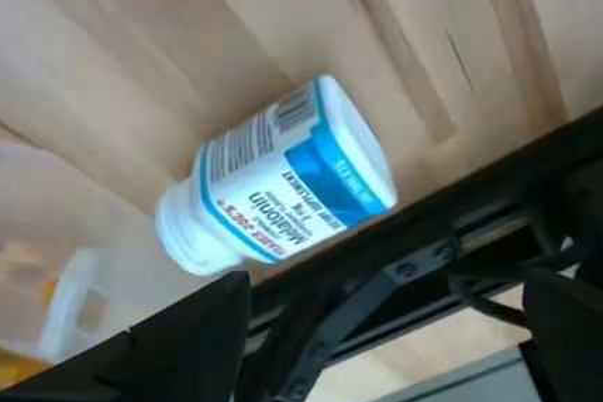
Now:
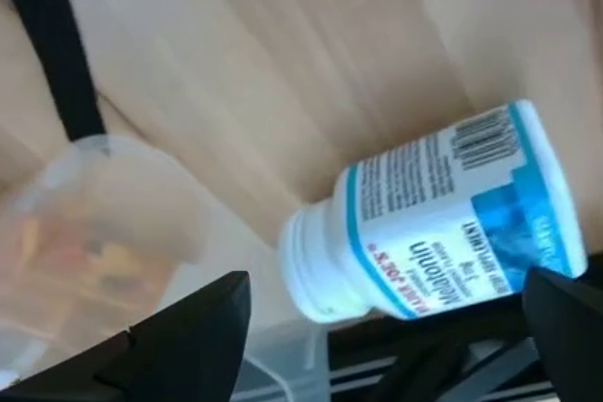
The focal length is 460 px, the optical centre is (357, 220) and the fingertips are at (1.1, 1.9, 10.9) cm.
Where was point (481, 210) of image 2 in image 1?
[294, 162]
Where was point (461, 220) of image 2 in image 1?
[280, 171]
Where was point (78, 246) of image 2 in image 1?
out of view
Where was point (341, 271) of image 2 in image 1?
[205, 228]
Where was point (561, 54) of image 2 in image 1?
[349, 37]
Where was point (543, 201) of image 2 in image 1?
[335, 147]
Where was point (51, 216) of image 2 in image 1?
out of view
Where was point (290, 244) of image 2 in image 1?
[164, 214]
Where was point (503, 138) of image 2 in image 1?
[307, 105]
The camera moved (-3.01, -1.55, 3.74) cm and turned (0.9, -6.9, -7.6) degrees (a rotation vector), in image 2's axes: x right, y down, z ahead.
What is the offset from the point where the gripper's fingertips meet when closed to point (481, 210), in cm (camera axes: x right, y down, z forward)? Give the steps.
In image 1: (294, 162)
Lens distortion: small
With the camera's turn undone = (294, 162) rotated by (-0.9, 6.9, 7.6) degrees = (357, 166)
Parallax in x = 357 - 481 = -124 px
Pixels from centre = 357 - 357 = 0 px
Depth = (focal length * move right - pixels from centre * move ahead) / parallax = (460 * (-3.01) - 0 * 3.74) / (-124) = (-1384.6 - 0) / (-124) = -1384.6 / (-124) = 11.2 cm
Right of the camera = (x - centre x) * depth / focal length = (481 - 357) * 11.2 / 460 = 3.0 cm
Down from the camera = (y - centre y) * depth / focal length = (210 - 220) * 11.2 / 460 = -0.2 cm
Offset = (right, down, depth) - fingertips = (3.0, -0.2, 11.2) - (1.1, 1.9, 10.9) = (1.9, -2.1, 0.3) cm
Would closing now pinch that exact spot? no
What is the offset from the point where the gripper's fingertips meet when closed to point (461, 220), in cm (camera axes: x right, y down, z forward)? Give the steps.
In image 1: (280, 171)
Lens distortion: small
With the camera's turn undone = (280, 171) rotated by (-0.9, 6.9, 7.6) degrees = (343, 173)
Parallax in x = 343 - 461 = -118 px
Pixels from centre = 343 - 357 = -14 px
Depth = (focal length * move right - pixels from centre * move ahead) / parallax = (460 * (-3.01) - (-14) * 3.74) / (-118) = (-1384.6 - (-52.36)) / (-118) = -1332.24 / (-118) = 11.3 cm
Right of the camera = (x - centre x) * depth / focal length = (461 - 357) * 11.3 / 460 = 2.6 cm
Down from the camera = (y - centre y) * depth / focal length = (220 - 220) * 11.3 / 460 = 0.0 cm
Offset = (right, down, depth) - fingertips = (2.6, 0.0, 11.3) - (1.1, 1.9, 10.9) = (1.5, -1.9, 0.4) cm
Would closing now pinch that exact spot? maybe
